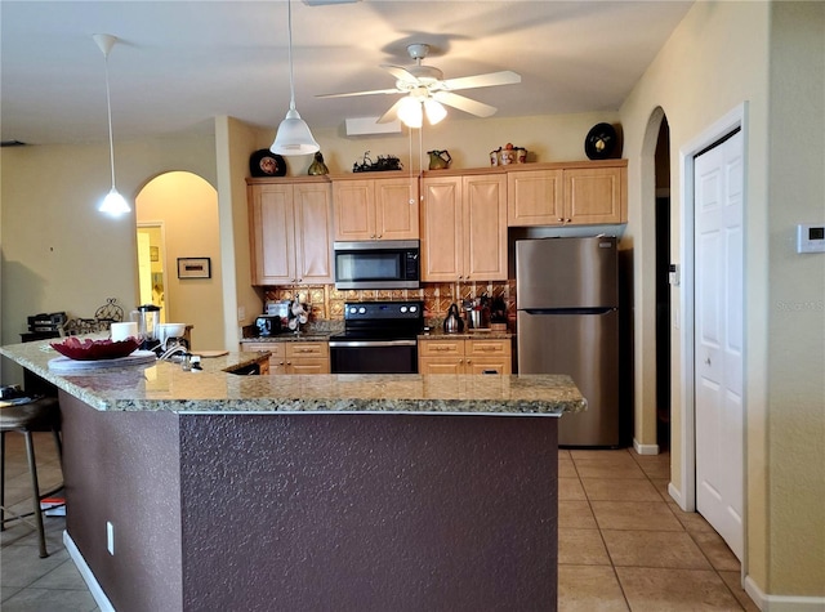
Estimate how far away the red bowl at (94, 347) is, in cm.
215.6
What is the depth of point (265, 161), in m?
4.812
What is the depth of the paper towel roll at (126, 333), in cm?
245.5
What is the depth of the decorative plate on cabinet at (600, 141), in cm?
439.5
